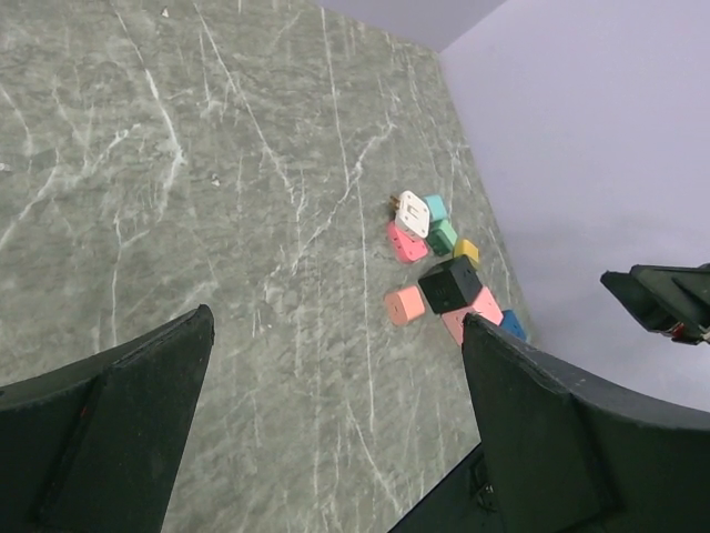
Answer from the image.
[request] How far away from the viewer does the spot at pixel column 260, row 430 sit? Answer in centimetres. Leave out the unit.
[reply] 40.6
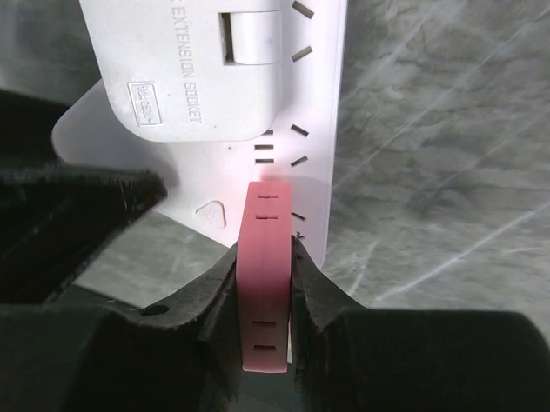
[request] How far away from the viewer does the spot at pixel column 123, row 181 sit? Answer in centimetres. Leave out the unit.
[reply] 12.5
